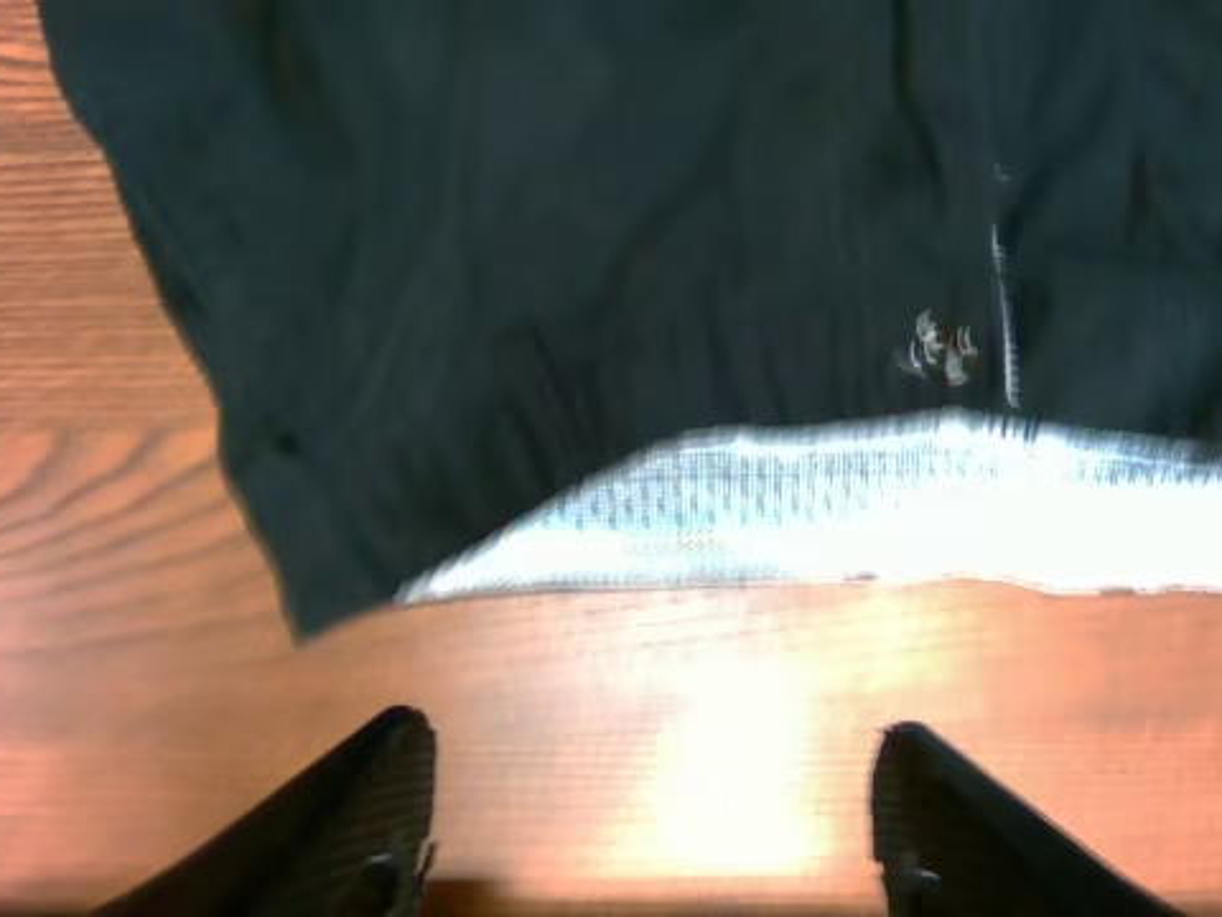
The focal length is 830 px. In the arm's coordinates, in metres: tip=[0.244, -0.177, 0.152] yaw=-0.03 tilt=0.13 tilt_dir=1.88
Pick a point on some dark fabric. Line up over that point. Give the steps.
Dark fabric: at (551, 230)
Going straight down, the gripper lands at: (679, 406)
Gap right in the picture ≈ -0.036 m
Gap up in the picture ≈ 0.048 m
Picture right, in the arm's axes = (cos(yaw), sin(yaw)) = (cos(-0.03), sin(-0.03)) = (1.000, -0.030)
Picture up, in the arm's axes = (-sin(yaw), cos(yaw)) = (0.030, 1.000)
Move = gap right · picture right + gap up · picture up = -0.036 · (1.000, -0.030) + 0.048 · (0.030, 1.000) = (-0.035, 0.049) m
Goal = tip + move = (0.244, -0.177) + (-0.035, 0.049) = (0.209, -0.128) m
Distance to move = √((-0.035)² + 0.049²) = 0.060 m
Already lined up (within 0.02 m)? 0.060 ≥ 0.02, so no
